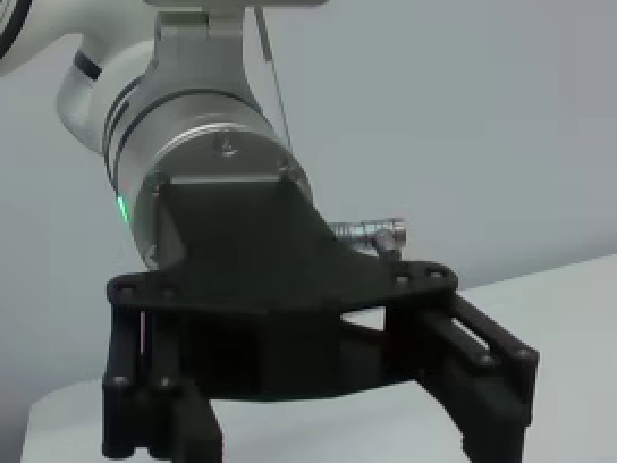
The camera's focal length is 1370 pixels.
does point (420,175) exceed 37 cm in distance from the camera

Yes

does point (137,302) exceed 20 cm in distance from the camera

Yes

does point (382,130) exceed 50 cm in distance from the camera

Yes

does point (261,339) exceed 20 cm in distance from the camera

Yes

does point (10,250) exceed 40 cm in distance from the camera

Yes

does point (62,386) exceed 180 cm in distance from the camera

No

